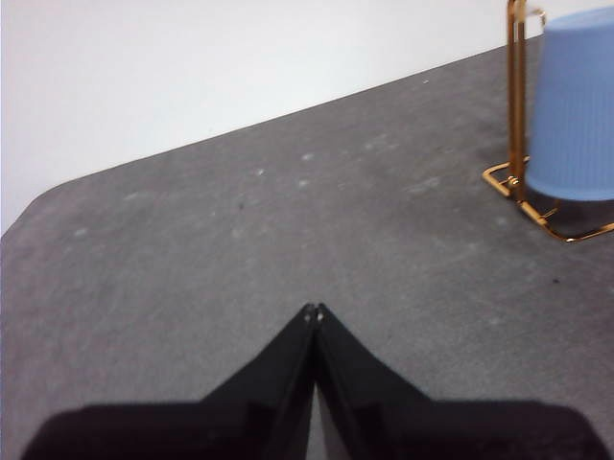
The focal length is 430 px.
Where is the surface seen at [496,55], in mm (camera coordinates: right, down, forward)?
(280, -270, 673)

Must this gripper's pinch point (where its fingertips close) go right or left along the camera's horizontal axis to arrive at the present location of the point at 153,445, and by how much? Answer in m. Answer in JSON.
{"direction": "left", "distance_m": 0.019}

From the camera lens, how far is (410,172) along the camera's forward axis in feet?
1.500

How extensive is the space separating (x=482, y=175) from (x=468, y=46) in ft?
1.325

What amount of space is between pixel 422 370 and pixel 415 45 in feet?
1.927

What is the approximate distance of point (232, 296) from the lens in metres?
0.365

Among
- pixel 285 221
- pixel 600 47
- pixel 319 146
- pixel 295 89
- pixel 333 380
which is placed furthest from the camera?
pixel 295 89

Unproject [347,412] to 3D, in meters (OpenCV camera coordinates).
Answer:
(0.006, 0.033, 0.078)

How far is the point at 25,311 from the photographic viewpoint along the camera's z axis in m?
0.426

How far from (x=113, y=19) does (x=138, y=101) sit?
0.367 ft

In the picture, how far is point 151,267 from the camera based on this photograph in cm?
43.3

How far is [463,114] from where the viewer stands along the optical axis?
0.535 m

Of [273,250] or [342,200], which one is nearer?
[273,250]

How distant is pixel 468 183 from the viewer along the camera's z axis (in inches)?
16.27

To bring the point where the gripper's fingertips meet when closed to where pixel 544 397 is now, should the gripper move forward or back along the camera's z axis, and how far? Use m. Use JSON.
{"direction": "forward", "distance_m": 0.099}

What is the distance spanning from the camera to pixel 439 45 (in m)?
0.707

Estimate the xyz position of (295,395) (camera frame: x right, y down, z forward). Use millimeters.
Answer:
(-4, 36, 94)

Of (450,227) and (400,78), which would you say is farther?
(400,78)

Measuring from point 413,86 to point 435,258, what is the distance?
40.1cm

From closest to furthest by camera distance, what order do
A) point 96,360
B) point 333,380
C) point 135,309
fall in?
point 333,380, point 96,360, point 135,309

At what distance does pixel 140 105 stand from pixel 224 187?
238mm

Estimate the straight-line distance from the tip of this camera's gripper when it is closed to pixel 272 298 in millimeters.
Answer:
222

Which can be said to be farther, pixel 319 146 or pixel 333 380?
pixel 319 146

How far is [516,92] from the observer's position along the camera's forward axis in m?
0.321

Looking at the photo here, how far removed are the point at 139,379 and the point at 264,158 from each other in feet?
1.124

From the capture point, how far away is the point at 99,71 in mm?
629

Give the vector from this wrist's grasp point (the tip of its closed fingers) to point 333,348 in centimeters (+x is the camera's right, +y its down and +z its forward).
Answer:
(0.4, 0.0, -3.3)
